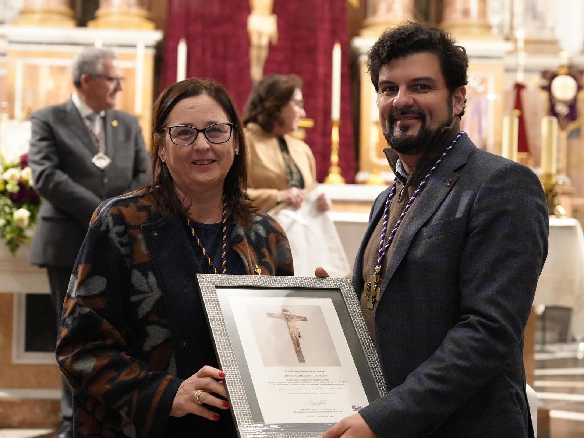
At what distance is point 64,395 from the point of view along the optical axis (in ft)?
14.0

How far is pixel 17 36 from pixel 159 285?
329 inches

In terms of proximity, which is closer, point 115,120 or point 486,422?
point 486,422

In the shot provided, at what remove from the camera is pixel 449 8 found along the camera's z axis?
1012 cm

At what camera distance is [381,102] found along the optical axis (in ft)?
6.37

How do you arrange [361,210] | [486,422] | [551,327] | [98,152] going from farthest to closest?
[551,327] > [361,210] > [98,152] > [486,422]

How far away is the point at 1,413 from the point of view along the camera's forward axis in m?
4.70

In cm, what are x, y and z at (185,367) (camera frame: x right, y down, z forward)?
(-24, 33, 184)

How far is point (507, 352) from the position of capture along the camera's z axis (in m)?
1.71

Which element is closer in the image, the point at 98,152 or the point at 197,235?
the point at 197,235

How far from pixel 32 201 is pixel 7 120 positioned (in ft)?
13.9

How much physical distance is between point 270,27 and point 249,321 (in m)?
7.78

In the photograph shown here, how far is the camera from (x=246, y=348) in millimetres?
1692

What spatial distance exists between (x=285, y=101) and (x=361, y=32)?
5762 millimetres

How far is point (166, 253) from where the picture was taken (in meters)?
1.88

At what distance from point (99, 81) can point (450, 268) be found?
9.76ft

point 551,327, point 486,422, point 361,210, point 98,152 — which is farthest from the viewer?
point 551,327

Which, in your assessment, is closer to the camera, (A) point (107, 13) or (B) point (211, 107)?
(B) point (211, 107)

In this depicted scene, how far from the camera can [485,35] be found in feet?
32.1

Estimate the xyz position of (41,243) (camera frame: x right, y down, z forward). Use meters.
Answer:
(-1.28, 0.12, 4.24)

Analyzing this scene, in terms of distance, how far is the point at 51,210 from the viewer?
4281mm

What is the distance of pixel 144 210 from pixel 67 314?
0.97 ft

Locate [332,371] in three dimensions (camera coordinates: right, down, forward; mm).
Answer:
(84, 319, 1720)
